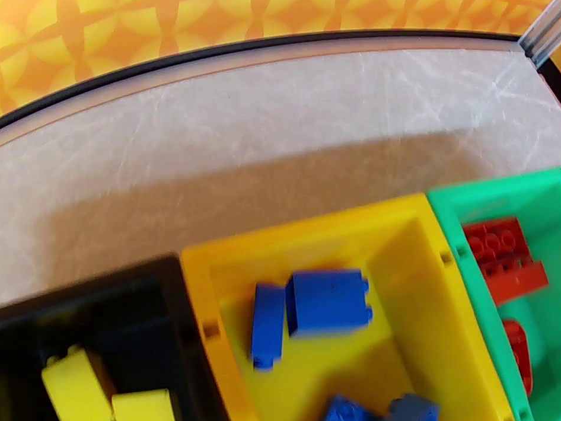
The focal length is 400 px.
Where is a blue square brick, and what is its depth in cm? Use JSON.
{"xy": [325, 302], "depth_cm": 20.8}
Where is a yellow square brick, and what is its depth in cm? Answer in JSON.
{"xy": [146, 420], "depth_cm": 16.3}
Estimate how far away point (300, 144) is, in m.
0.28
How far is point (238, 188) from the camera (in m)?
0.25
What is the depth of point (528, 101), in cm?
37.7
